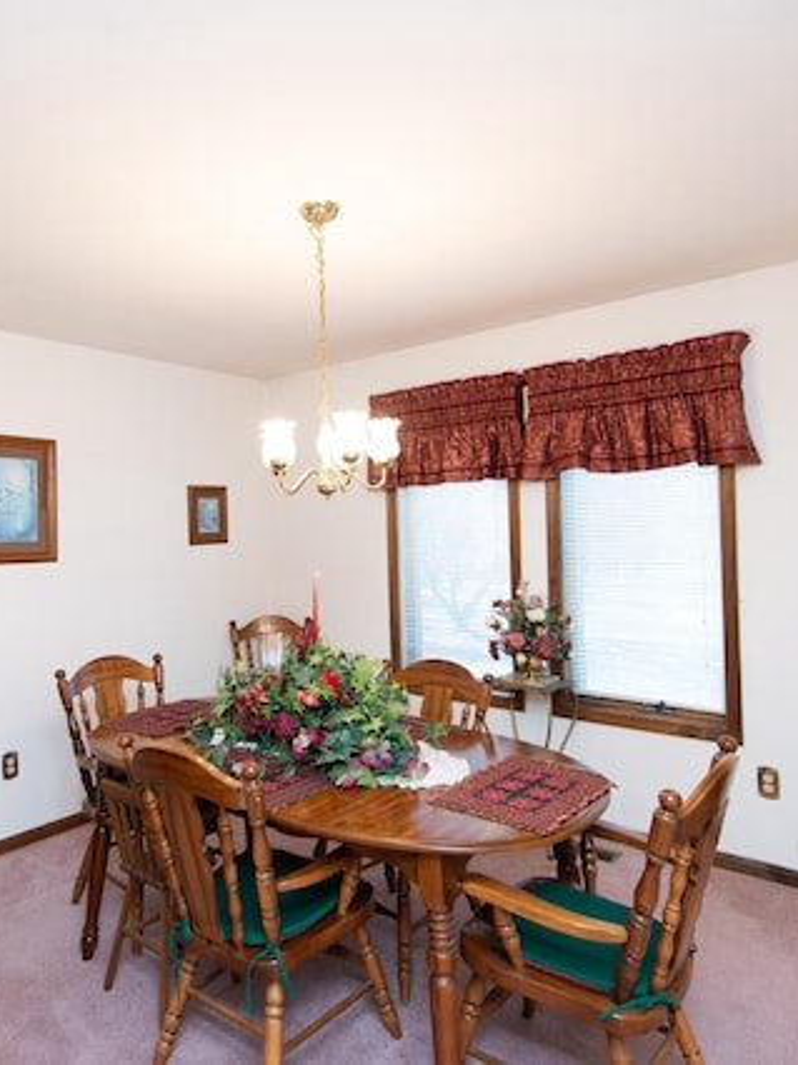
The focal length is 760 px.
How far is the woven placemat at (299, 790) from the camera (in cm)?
216.0
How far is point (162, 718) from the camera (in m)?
2.932
